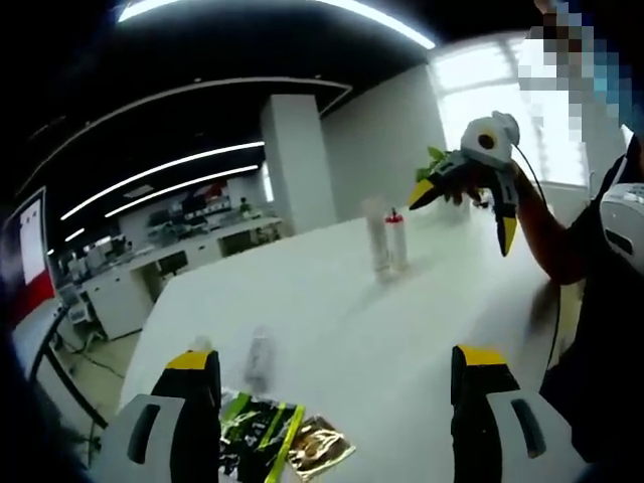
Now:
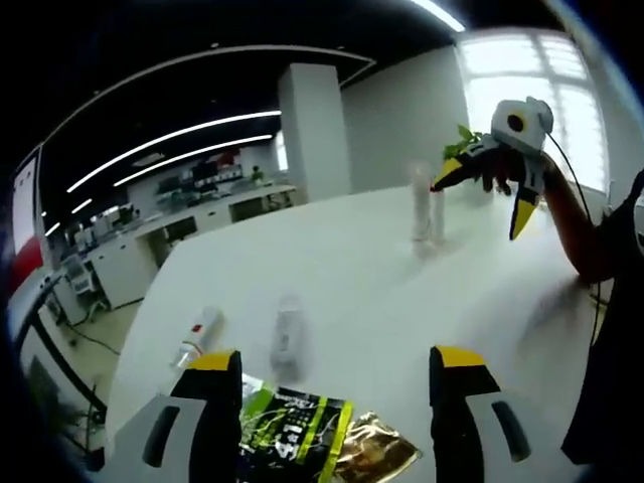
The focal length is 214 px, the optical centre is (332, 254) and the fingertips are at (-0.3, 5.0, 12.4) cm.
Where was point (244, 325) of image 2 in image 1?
[227, 350]
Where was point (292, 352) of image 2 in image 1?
[260, 369]
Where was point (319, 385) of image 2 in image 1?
[283, 397]
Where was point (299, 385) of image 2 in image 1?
[266, 395]
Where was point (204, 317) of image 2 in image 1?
[196, 344]
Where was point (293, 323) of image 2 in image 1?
[262, 347]
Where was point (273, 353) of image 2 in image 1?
[246, 370]
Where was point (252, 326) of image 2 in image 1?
[233, 351]
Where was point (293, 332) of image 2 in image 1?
[261, 354]
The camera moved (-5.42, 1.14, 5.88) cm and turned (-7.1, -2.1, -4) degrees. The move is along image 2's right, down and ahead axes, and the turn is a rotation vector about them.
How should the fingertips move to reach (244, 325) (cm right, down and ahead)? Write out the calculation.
Same point in image 1: (227, 350)
Lens distortion: too large to triangulate
Estimated depth ≈ 28.2 cm
Right of the camera ≈ -13.0 cm
Down from the camera ≈ 10.5 cm
From the fingertips = (right, down, depth) − fingertips = (-13.0, 10.5, 28.2) − (-0.3, 5.0, 12.4) = (-12.7, 5.5, 15.8) cm
Would closing now pinch that exact spot? no
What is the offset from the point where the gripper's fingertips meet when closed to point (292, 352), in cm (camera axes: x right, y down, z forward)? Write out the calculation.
Same point in image 1: (260, 369)
Lens distortion: too large to triangulate
Estimated depth ≈ 20.0 cm
Right of the camera ≈ -4.1 cm
Down from the camera ≈ 10.1 cm
From the fingertips = (right, down, depth) − fingertips = (-4.1, 10.1, 20.0) − (-0.3, 5.0, 12.4) = (-3.8, 5.1, 7.6) cm
Would closing now pinch that exact spot? no
